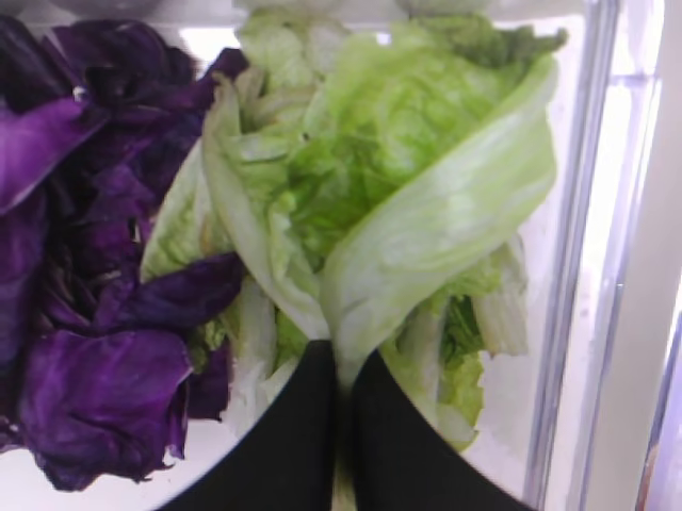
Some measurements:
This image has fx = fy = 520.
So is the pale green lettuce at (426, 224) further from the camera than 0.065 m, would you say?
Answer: Yes
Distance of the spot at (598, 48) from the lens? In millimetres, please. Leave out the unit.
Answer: 134
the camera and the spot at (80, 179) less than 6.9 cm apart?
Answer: No
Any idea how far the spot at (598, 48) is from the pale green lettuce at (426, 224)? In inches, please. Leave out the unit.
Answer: 3.0
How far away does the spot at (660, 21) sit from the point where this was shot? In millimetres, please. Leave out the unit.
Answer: 124
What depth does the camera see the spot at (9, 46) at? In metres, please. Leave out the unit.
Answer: 0.120
